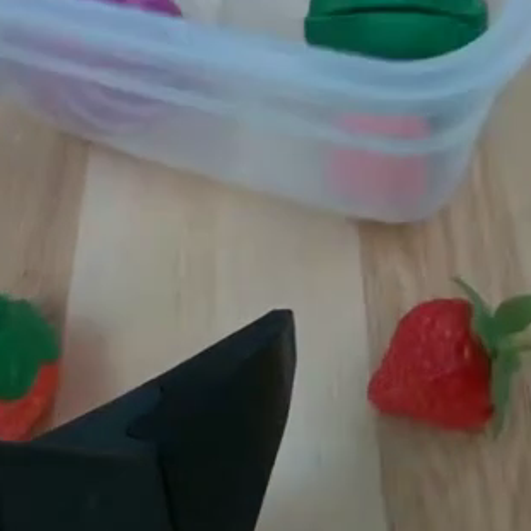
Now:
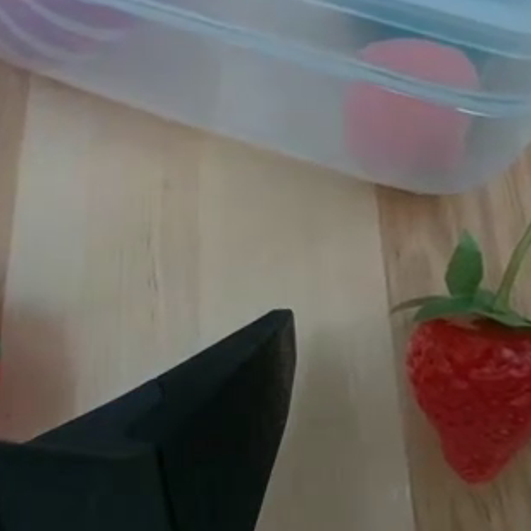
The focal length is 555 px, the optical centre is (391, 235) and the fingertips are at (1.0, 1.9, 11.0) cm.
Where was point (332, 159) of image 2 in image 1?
[318, 199]
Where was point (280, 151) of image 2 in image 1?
[281, 194]
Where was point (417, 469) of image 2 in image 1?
[386, 455]
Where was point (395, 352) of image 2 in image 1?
[370, 356]
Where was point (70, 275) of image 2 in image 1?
[117, 294]
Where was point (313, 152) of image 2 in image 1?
[304, 194]
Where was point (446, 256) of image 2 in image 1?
[414, 274]
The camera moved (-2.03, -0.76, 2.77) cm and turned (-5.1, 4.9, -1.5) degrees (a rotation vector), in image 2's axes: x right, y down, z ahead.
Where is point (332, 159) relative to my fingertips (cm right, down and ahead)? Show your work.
Match in image 1: (318, 199)
Lens distortion: small
Without the rotation = (318, 199) rotated by (5.1, -4.9, 1.5) degrees = (270, 145)
Parallax in x = 270 - 332 = -62 px
Pixels from centre = 270 - 391 = -121 px
Depth = (focal length × move right - pixels from centre × move ahead) / parallax = (555 × (-2.03) - (-121) × 2.77) / (-62) = (-1126.65 - (-335.17)) / (-62) = -791.48 / (-62) = 12.8 cm
Right of the camera = (x - centre x) × depth / focal length = (332 - 391) × 12.8 / 555 = -1.4 cm
Down from the camera = (y - centre y) × depth / focal length = (159 - 235) × 12.8 / 555 = -1.8 cm
Offset = (right, down, depth) - fingertips = (-1.4, -1.8, 12.8) - (1.0, 1.9, 11.0) = (-2.4, -3.7, 1.8) cm
Between the fingers? no
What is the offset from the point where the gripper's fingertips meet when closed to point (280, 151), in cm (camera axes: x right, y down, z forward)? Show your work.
Match in image 1: (281, 194)
Lens distortion: small
Without the rotation = (281, 194) rotated by (5.1, -4.9, 1.5) degrees = (231, 139)
Parallax in x = 231 - 280 = -49 px
Pixels from centre = 231 - 391 = -160 px
Depth = (focal length × move right - pixels from centre × move ahead) / parallax = (555 × (-2.03) - (-160) × 2.77) / (-49) = (-1126.65 - (-443.2)) / (-49) = -683.45 / (-49) = 13.9 cm
Right of the camera = (x - centre x) × depth / focal length = (280 - 391) × 13.9 / 555 = -2.8 cm
Down from the camera = (y - centre y) × depth / focal length = (151 - 235) × 13.9 / 555 = -2.1 cm
Offset = (right, down, depth) - fingertips = (-2.8, -2.1, 13.9) - (1.0, 1.9, 11.0) = (-3.8, -4.0, 2.9) cm
Between the fingers? no
